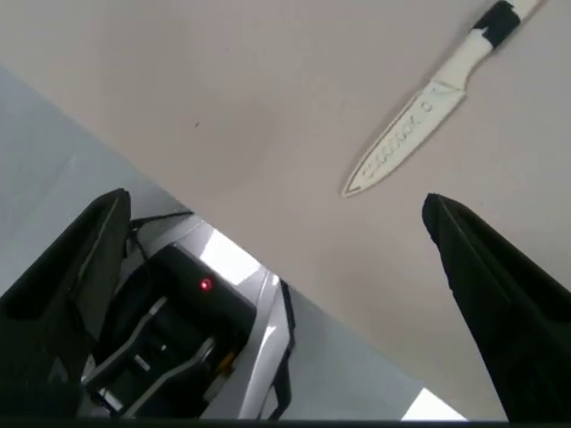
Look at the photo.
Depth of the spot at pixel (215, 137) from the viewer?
It's 0.310 m away.
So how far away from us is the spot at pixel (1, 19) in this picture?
About 0.343 m from the camera.
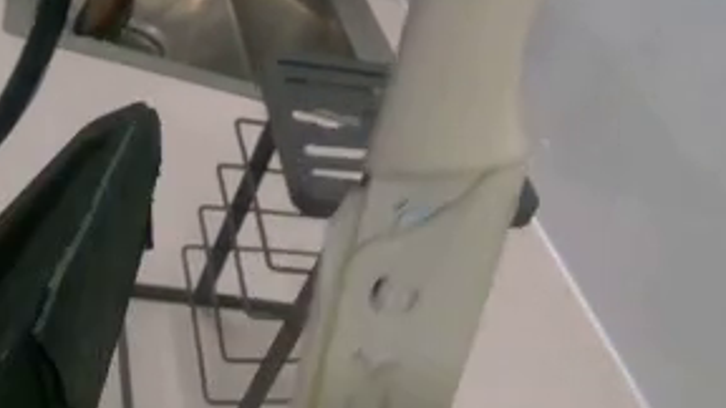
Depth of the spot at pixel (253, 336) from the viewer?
It's 0.574 m away.
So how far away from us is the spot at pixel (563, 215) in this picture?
About 0.784 m from the camera.
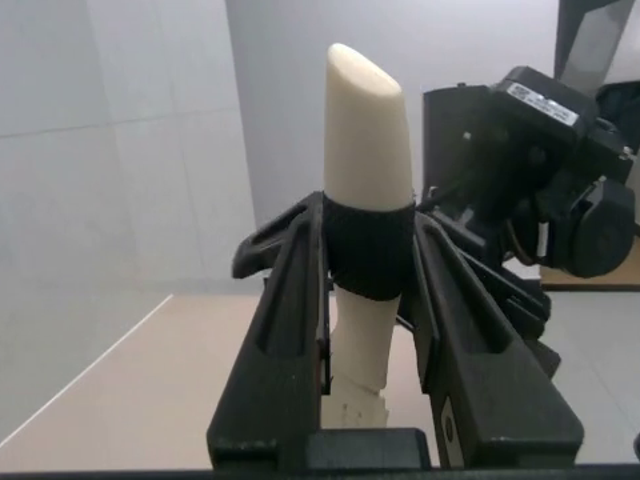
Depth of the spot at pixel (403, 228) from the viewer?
It's 0.102 m away.
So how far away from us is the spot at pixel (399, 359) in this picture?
About 0.672 m from the camera.
